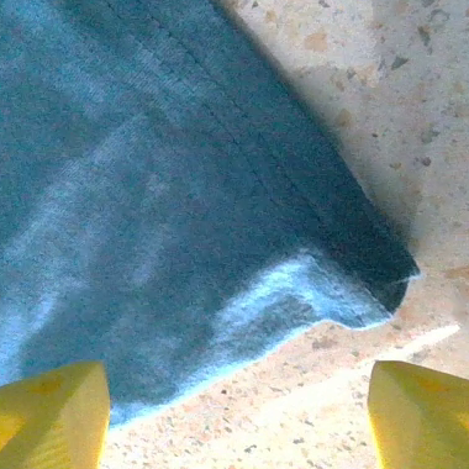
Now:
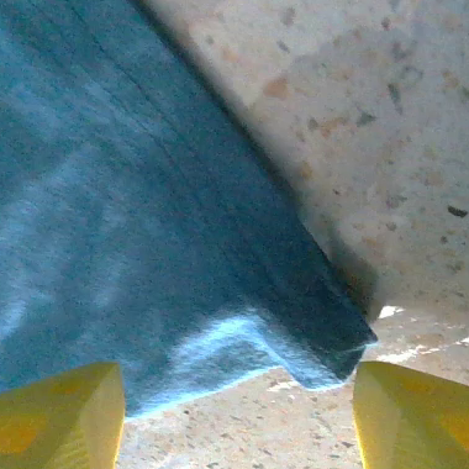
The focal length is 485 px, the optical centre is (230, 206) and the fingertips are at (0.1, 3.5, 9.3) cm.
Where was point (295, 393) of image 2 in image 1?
[337, 352]
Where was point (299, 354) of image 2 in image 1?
[349, 290]
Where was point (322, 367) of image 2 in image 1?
[372, 299]
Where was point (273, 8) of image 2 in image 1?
out of view
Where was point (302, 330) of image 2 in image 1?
[352, 263]
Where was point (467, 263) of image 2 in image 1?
out of view
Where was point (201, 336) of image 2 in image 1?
[248, 294]
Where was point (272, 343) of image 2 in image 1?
[321, 285]
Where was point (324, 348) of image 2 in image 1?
[373, 280]
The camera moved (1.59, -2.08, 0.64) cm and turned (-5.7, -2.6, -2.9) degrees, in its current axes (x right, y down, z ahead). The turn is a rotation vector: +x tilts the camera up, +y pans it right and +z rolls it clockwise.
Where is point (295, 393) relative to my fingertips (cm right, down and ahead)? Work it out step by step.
Match in image 1: (337, 352)
Lens distortion: small
Corrected for the turn = (337, 352) rotated by (5.7, 2.6, 2.9) degrees = (351, 308)
Parallax in y = 308 - 393 = -85 px
Pixels from centre = 308 - 206 = 102 px
Depth = (focal length * move down - pixels from centre * move ahead) / parallax = (485 * (-2.08) - 102 * 0.64) / (-85) = (-1008.8 - 65.28) / (-85) = -1074.08 / (-85) = 12.6 cm
Right of the camera = (x - centre x) * depth / focal length = (295 - 230) * 12.6 / 485 = 1.7 cm
Down from the camera = (y - centre y) * depth / focal length = (393 - 206) * 12.6 / 485 = 4.9 cm
Offset = (right, down, depth) - fingertips = (1.7, 4.9, 12.6) - (0.1, 3.5, 9.3) = (1.6, 1.4, 3.3) cm
Is that point where the fingertips would close? no
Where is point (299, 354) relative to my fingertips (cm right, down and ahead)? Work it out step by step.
Match in image 1: (349, 290)
Lens distortion: small
Corrected for the turn = (349, 290) rotated by (5.7, 2.6, 2.9) degrees = (368, 248)
Parallax in y = 248 - 354 = -106 px
Pixels from centre = 248 - 206 = 42 px
Depth = (focal length * move down - pixels from centre * move ahead) / parallax = (485 * (-2.08) - 42 * 0.64) / (-106) = (-1008.8 - 26.88) / (-106) = -1035.68 / (-106) = 9.8 cm
Right of the camera = (x - centre x) * depth / focal length = (299 - 230) * 9.8 / 485 = 1.4 cm
Down from the camera = (y - centre y) * depth / focal length = (354 - 206) * 9.8 / 485 = 3.0 cm
Offset = (right, down, depth) - fingertips = (1.4, 3.0, 9.8) - (0.1, 3.5, 9.3) = (1.3, -0.5, 0.5) cm
Is that point where the fingertips would close? maybe
